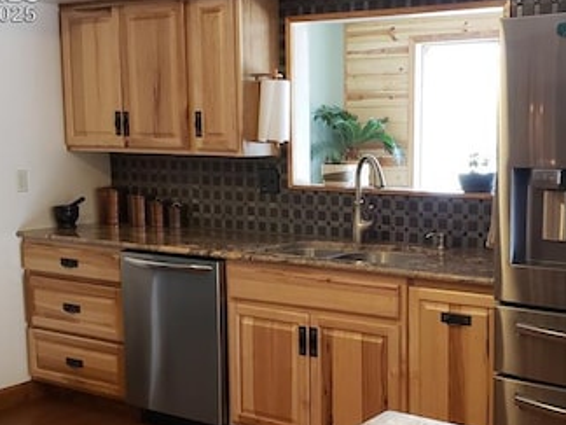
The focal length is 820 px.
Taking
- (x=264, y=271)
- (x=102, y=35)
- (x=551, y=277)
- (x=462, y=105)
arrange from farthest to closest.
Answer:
(x=462, y=105) → (x=102, y=35) → (x=264, y=271) → (x=551, y=277)

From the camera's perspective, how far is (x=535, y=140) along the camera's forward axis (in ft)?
7.84

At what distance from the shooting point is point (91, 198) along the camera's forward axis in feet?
15.0

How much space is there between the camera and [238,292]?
342cm

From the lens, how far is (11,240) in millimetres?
4211

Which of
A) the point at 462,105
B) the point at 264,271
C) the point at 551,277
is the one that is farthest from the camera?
the point at 462,105

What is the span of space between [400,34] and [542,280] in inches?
116

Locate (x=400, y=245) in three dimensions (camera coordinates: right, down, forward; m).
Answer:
(0.52, 0.15, 3.60)

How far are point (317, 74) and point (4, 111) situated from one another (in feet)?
5.49

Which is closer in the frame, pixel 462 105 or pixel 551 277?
pixel 551 277

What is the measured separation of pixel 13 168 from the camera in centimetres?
421

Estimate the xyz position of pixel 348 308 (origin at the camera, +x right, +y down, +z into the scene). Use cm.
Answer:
(25, 36, 311)

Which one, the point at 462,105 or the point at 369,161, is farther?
the point at 462,105

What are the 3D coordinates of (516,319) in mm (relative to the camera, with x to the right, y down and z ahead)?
(725, 332, 2496)

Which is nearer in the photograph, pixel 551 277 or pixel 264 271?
pixel 551 277

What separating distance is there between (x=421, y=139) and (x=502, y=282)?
8.89ft

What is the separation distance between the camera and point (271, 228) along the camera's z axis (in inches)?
160

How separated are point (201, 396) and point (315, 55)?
7.07 ft

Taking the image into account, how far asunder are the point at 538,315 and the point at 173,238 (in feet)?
6.33

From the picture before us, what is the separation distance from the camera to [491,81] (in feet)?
15.4

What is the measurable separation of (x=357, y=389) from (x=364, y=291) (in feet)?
1.27

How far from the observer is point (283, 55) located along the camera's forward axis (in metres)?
3.87

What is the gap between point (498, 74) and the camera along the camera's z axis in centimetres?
248
